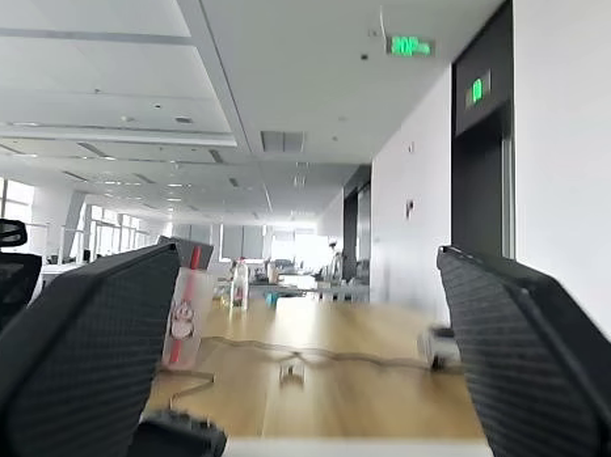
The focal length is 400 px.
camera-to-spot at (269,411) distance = 53.0 cm
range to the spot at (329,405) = 56.1 cm
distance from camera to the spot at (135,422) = 8.0 cm
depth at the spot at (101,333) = 6.8 cm
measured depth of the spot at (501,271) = 7.3 cm
